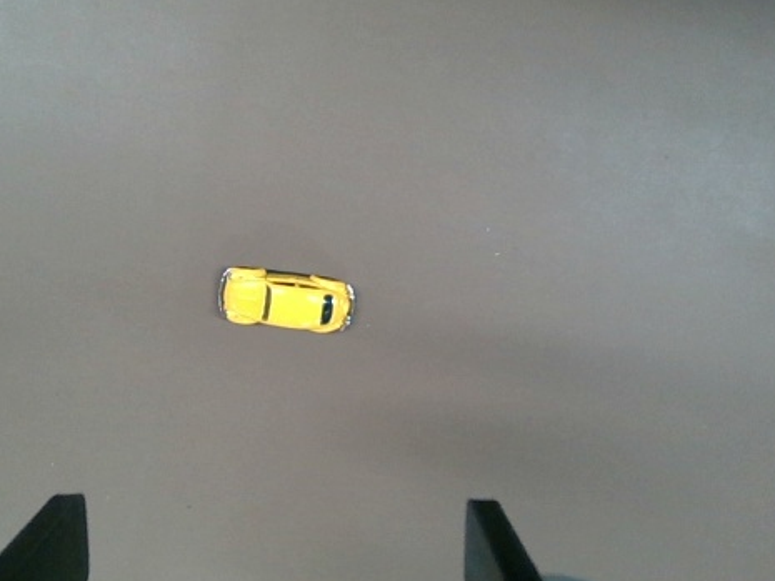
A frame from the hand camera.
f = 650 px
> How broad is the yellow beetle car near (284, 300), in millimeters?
Roughly 46 millimeters
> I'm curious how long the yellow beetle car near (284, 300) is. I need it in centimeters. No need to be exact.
Roughly 11 centimeters
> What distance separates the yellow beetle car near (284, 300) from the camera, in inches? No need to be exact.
Roughly 21 inches
